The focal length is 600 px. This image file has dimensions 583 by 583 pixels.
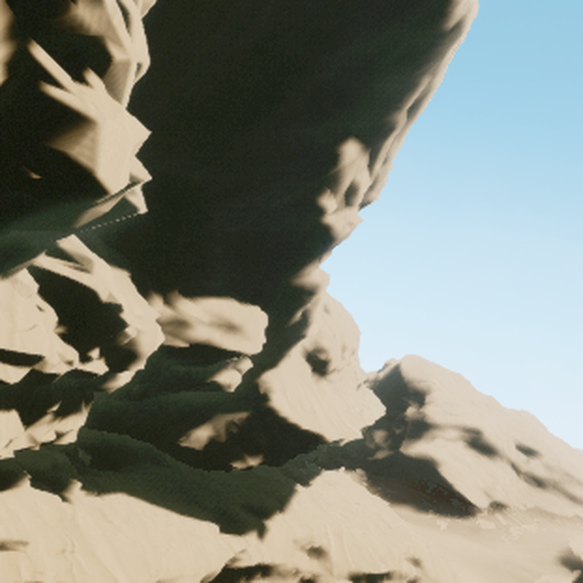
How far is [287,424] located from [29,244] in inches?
914

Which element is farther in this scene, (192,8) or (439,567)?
(439,567)

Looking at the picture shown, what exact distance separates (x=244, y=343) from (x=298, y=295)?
22.4 ft

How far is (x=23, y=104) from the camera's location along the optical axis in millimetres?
10496

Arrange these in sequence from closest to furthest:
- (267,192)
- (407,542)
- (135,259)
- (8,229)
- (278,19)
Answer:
(8,229) → (278,19) → (135,259) → (267,192) → (407,542)

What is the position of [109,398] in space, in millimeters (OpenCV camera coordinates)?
(-8925, 5392, 31829)

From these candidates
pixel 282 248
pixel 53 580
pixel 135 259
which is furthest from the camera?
pixel 282 248

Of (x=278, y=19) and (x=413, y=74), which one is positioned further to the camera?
(x=413, y=74)

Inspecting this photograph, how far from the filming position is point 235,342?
28432 mm

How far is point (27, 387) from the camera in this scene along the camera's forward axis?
19.0m

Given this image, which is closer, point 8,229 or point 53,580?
point 8,229

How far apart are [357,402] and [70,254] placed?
27.0 metres

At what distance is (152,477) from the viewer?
36662 mm

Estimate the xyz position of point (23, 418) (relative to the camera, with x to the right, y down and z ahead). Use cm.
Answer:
(-796, 386, 1947)

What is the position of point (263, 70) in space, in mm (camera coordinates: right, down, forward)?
(-1023, -9336, 25651)

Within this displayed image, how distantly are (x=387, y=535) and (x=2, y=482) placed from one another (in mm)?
27297

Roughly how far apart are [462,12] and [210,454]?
26.6 metres

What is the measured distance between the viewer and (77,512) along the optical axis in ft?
76.2

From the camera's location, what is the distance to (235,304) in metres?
29.4

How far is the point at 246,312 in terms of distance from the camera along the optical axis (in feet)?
97.2

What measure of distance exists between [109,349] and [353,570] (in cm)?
2309

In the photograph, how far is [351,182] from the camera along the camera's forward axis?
33411mm

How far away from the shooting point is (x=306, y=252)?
3316 centimetres
